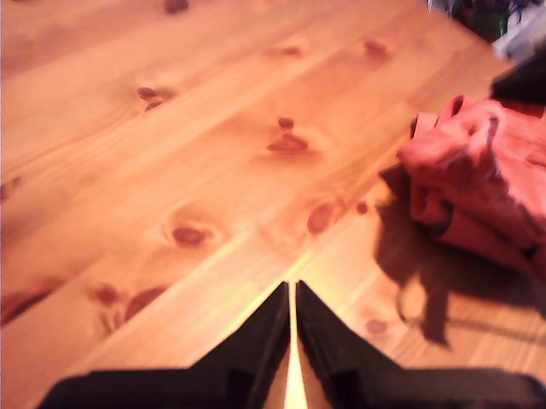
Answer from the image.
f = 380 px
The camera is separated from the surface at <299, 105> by 15.4 inches.
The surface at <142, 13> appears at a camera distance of 16.2 inches.
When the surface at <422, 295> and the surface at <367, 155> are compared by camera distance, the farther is the surface at <367, 155>.
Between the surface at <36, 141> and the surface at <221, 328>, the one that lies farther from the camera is the surface at <36, 141>.
